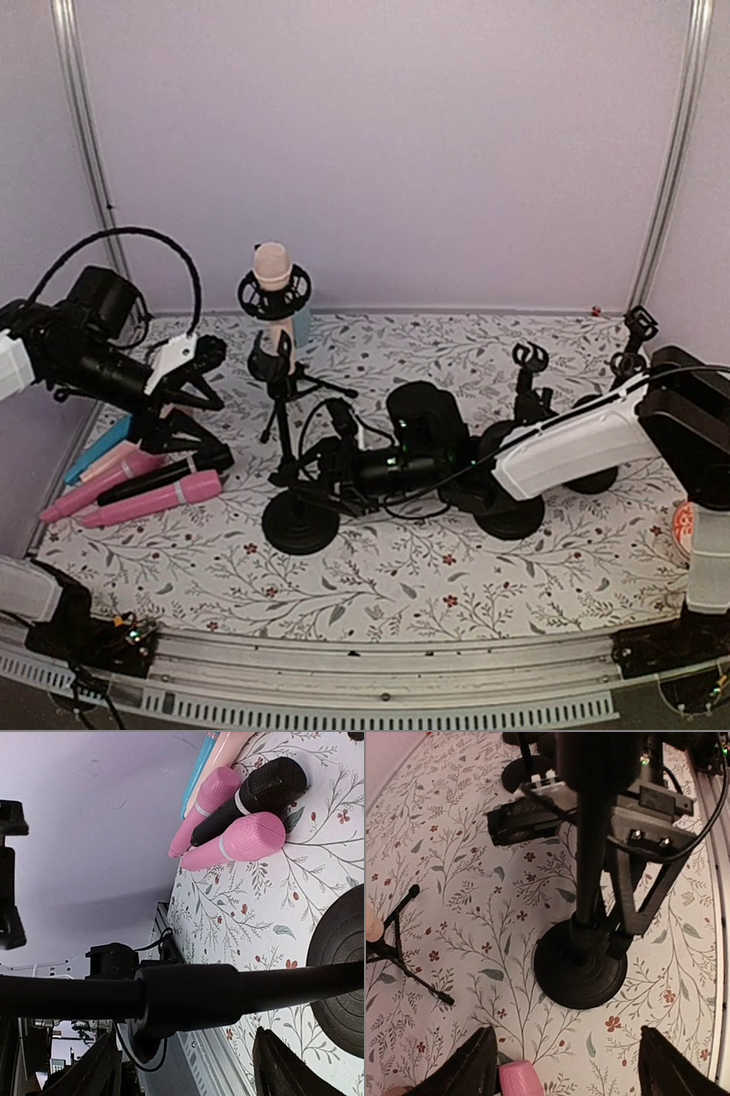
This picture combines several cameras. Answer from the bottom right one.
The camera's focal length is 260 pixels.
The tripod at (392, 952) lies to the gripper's left.
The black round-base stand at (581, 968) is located 20.0 centimeters from the end effector's fingertips.
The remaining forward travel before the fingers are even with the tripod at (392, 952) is 17.8 centimeters.
